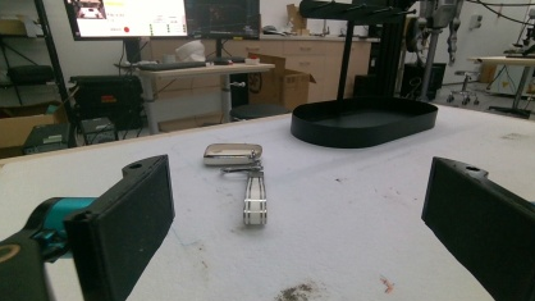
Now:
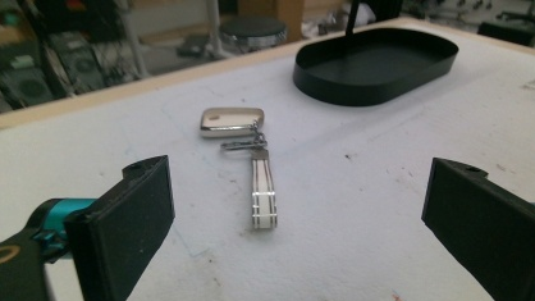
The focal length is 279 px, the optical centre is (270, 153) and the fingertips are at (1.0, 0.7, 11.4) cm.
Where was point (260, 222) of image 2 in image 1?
[250, 217]
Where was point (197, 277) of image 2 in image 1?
[186, 260]
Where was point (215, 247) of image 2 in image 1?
[206, 239]
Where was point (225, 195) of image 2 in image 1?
[221, 203]
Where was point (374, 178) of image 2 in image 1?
[363, 195]
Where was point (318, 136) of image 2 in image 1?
[311, 166]
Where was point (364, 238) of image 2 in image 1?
[352, 236]
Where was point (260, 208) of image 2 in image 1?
[251, 209]
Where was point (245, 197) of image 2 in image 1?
[239, 205]
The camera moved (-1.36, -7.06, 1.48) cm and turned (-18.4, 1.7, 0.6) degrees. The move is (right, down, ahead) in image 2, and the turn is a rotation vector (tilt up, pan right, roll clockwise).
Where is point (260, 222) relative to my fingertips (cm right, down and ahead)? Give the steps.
Match in image 1: (250, 217)
Lens distortion: small
Corrected for the turn = (250, 217) rotated by (18.4, -1.7, -0.6) degrees = (242, 127)
Parallax in y = 127 - 222 = -95 px
Pixels from centre = 127 - 153 = -26 px
Depth = (focal length · move down - pixels from centre · move ahead) / parallax = (279 · (-7.06) - (-26) · 1.48) / (-95) = (-1969.74 - (-38.48)) / (-95) = -1931.26 / (-95) = 20.3 cm
Right of the camera = (x - centre x) · depth / focal length = (260 - 270) · 20.3 / 279 = -0.7 cm
Down from the camera = (y - centre y) · depth / focal length = (222 - 153) · 20.3 / 279 = 5.0 cm
From the fingertips = (right, down, depth) - fingertips = (-0.7, 5.0, 20.3) - (1.0, 0.7, 11.4) = (-1.7, 4.3, 8.9) cm
Is that point where the fingertips would close? no
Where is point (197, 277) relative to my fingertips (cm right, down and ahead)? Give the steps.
Match in image 1: (186, 260)
Lens distortion: small
Corrected for the turn = (186, 260) rotated by (18.4, -1.7, -0.6) degrees = (183, 167)
Parallax in y = 167 - 277 = -110 px
Pixels from centre = 167 - 153 = 14 px
Depth = (focal length · move down - pixels from centre · move ahead) / parallax = (279 · (-7.06) - 14 · 1.48) / (-110) = (-1969.74 - 20.72) / (-110) = -1990.46 / (-110) = 18.1 cm
Right of the camera = (x - centre x) · depth / focal length = (197 - 270) · 18.1 / 279 = -4.7 cm
Down from the camera = (y - centre y) · depth / focal length = (277 - 153) · 18.1 / 279 = 8.0 cm
From the fingertips = (right, down, depth) - fingertips = (-4.7, 8.0, 18.1) - (1.0, 0.7, 11.4) = (-5.7, 7.3, 6.7) cm
Is that point where the fingertips would close? no
